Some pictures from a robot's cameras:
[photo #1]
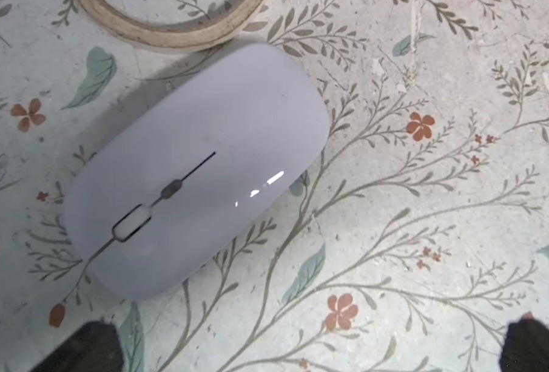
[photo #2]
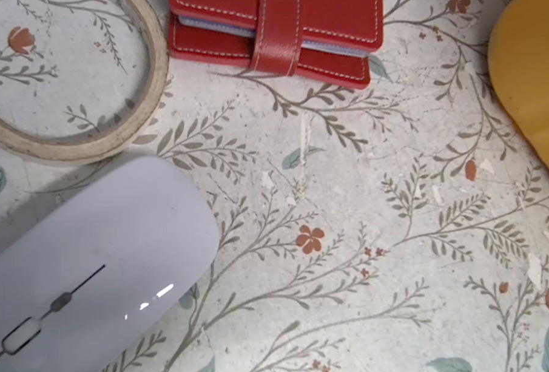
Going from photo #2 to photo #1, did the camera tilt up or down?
down
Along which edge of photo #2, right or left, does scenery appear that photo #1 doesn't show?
right
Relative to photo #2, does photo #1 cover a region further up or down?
down
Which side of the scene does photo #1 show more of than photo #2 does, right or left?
left
